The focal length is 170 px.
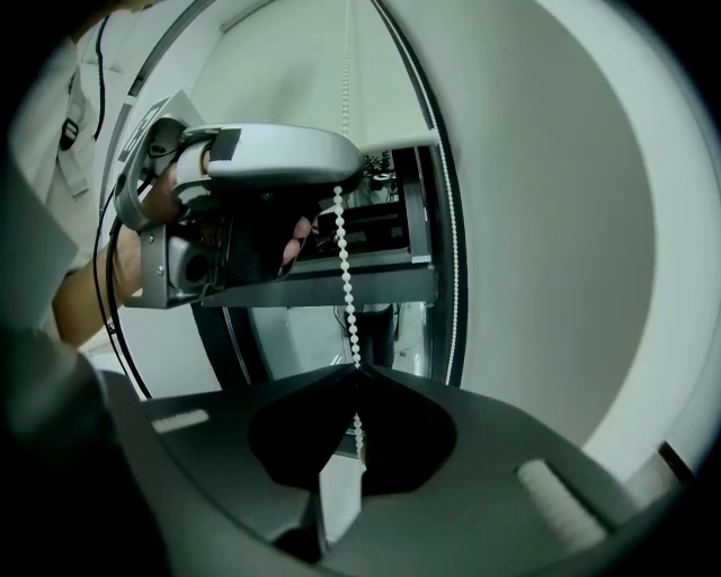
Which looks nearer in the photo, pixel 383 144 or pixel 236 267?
pixel 236 267

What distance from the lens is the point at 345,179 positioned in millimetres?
80

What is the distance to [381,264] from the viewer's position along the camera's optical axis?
300 millimetres

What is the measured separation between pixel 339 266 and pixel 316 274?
2.25 inches

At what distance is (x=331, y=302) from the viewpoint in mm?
344

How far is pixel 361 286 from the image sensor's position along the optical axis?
32.7 centimetres

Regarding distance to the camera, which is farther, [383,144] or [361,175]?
[383,144]

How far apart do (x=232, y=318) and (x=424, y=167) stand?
78.7cm

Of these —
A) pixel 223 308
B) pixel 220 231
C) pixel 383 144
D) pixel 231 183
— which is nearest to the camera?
pixel 231 183

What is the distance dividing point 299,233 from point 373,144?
196 mm

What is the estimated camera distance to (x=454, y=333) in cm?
25.1

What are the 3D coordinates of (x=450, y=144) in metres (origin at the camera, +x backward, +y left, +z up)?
(-0.200, -0.134, 0.215)

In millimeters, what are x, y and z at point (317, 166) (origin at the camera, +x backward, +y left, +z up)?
(-69, 21, 56)

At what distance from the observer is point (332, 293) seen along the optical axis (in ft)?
1.11

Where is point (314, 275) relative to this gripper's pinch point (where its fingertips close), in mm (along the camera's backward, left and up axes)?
(-234, 91, 73)

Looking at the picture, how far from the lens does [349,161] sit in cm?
7.3

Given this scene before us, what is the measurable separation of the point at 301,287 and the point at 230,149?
0.32m

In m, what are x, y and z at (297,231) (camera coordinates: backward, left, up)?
(-0.103, 0.042, 0.034)

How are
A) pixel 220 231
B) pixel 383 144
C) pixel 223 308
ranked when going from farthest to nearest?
1. pixel 223 308
2. pixel 383 144
3. pixel 220 231

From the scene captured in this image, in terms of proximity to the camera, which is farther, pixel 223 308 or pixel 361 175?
pixel 223 308

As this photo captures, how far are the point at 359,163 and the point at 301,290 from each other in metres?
0.32

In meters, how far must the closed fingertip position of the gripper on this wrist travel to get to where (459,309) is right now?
0.21

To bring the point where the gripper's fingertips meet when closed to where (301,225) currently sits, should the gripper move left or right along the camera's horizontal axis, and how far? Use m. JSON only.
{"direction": "left", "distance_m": 0.032}

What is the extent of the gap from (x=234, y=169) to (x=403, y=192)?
270 millimetres

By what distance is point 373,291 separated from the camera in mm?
323

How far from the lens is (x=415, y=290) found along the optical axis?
306 millimetres

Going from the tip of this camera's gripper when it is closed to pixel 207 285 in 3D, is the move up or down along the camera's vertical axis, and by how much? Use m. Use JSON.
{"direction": "up", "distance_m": 0.053}
